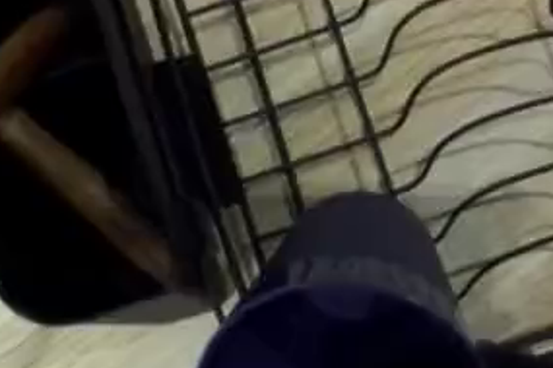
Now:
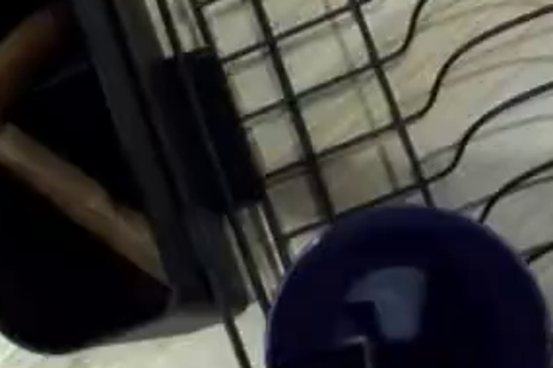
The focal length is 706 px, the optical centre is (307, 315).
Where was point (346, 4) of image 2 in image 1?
[325, 25]
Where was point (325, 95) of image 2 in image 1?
[301, 108]
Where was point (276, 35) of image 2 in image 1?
[258, 49]
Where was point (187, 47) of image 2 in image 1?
[175, 53]
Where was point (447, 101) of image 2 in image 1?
[416, 120]
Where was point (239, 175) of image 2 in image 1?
[221, 176]
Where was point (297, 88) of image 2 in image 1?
[276, 99]
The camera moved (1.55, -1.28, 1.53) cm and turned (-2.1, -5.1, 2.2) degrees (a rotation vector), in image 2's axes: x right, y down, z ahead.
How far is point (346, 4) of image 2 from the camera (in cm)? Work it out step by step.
Match in image 1: (325, 25)
Lens distortion: small
Without the rotation = (325, 25) rotated by (2.1, 5.1, -2.2) degrees = (377, -9)
Shift in x = 377 - 346 = 31 px
Pixels from centre = 377 - 307 = 70 px
Depth = (focal length * move right - pixels from centre * move ahead) / shift = (706 * 1.55 - 70 * 1.53) / 31 = (1094.3 - 107.1) / 31 = 987.2 / 31 = 31.8 cm
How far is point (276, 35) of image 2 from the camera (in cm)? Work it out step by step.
Match in image 1: (258, 49)
Lens distortion: small
Without the rotation = (258, 49) rotated by (2.1, 5.1, -2.2) degrees = (310, 21)
Shift in x = 310 - 276 = 34 px
Pixels from centre = 310 - 307 = 3 px
Depth = (focal length * move right - pixels from centre * move ahead) / shift = (706 * 1.55 - 3 * 1.53) / 34 = (1094.3 - 4.59) / 34 = 1089.71 / 34 = 32.1 cm
